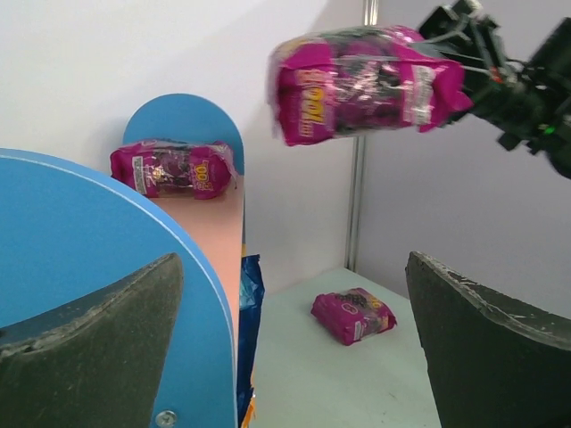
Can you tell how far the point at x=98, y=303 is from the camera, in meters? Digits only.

0.096

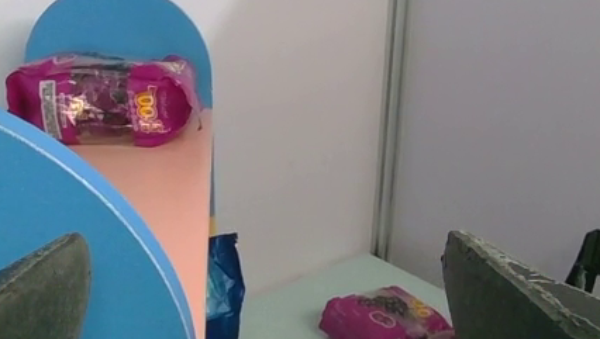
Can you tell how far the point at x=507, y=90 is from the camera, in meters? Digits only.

0.986

